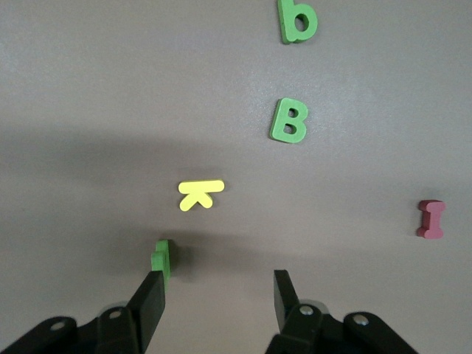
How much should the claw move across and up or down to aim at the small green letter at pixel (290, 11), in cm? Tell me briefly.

Correction is 4.8 centimetres to the right and 17.1 centimetres up.

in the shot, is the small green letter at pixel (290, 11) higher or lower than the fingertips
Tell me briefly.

The small green letter at pixel (290, 11) is higher in the shot.

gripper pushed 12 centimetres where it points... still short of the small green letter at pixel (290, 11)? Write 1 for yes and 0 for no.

0

